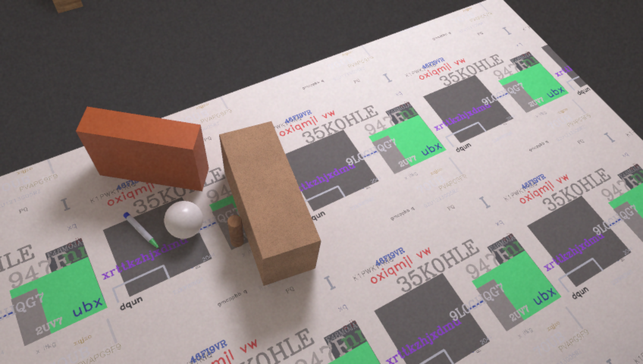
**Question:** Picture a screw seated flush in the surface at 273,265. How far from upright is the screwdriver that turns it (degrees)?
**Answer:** 90°

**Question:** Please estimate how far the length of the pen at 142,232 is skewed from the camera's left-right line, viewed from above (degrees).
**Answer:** 43°

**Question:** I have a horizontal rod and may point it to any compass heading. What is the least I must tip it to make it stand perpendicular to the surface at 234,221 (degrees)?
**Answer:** 90°

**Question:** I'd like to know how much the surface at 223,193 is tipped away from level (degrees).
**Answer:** 0°

